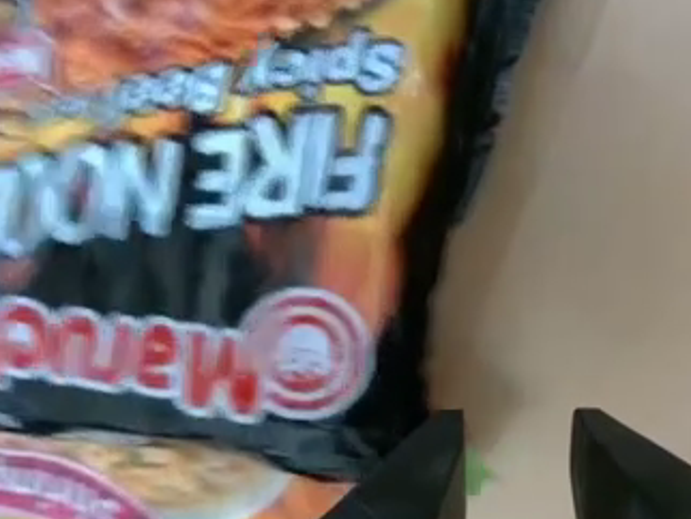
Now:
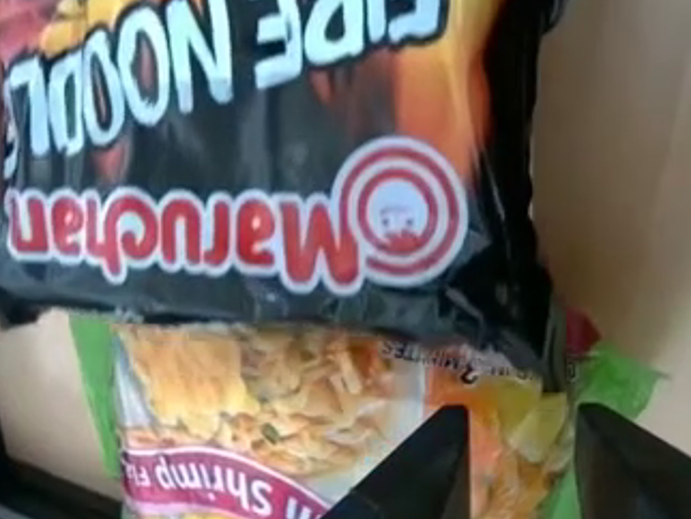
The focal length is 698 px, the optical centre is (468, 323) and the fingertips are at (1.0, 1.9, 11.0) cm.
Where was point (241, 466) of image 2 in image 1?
[91, 482]
